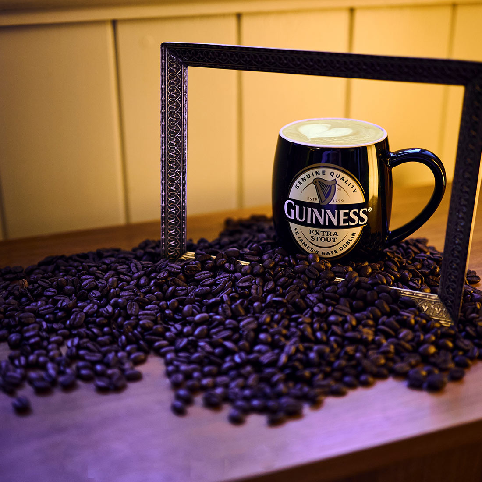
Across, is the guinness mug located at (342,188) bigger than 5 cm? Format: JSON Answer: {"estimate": true}
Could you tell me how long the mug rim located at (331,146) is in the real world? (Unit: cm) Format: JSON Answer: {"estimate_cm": 8}
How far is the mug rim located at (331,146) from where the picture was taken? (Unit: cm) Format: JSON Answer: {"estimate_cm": 61}
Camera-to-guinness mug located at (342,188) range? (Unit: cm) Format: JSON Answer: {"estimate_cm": 62}
